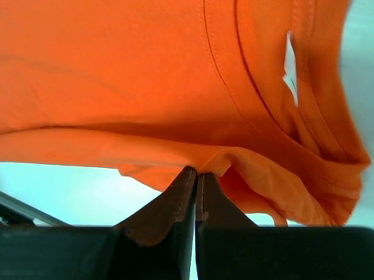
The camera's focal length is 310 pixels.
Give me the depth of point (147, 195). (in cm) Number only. 35.4
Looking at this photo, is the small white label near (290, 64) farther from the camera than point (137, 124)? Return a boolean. false
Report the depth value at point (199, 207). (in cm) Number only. 9.4
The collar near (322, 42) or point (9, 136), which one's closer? collar near (322, 42)
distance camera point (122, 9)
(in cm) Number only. 22.5
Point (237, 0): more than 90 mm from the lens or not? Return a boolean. true
